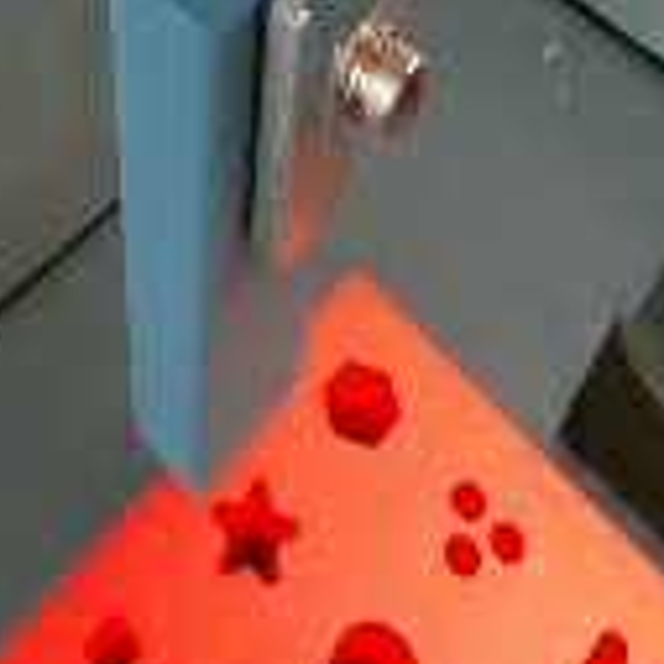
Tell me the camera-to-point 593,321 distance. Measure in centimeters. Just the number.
48.3
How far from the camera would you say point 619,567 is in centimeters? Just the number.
36.4
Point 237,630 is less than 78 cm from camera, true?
Yes
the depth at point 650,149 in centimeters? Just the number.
54.8
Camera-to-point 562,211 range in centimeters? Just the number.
51.7
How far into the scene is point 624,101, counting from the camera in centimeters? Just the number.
56.5
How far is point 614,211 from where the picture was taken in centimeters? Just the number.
52.2
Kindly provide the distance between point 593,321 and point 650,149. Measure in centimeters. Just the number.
11.7
